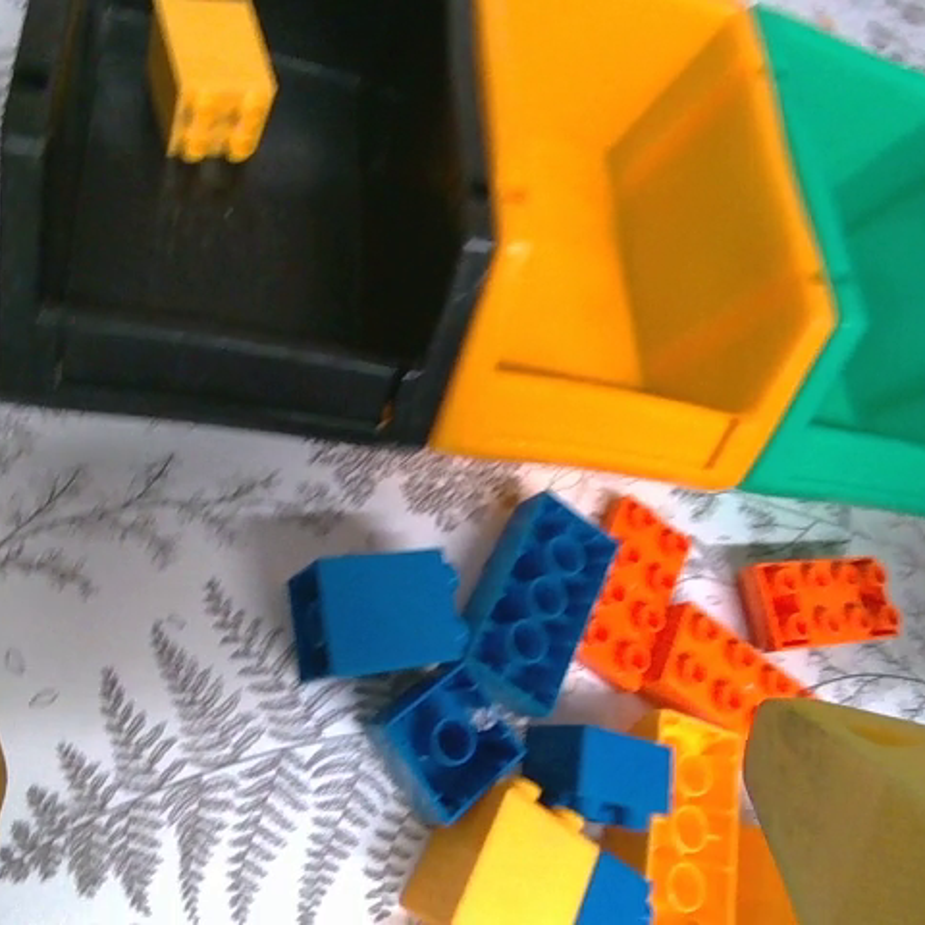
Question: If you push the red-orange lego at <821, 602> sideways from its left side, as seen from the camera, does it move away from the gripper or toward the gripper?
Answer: away from the gripper

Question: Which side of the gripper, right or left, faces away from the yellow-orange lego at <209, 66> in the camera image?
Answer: right

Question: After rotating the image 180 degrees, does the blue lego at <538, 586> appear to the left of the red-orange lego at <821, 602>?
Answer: no

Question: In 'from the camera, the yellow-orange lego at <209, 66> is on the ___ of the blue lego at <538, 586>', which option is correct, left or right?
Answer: left

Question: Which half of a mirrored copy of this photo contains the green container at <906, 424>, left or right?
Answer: left

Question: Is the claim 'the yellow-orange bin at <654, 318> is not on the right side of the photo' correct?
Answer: no

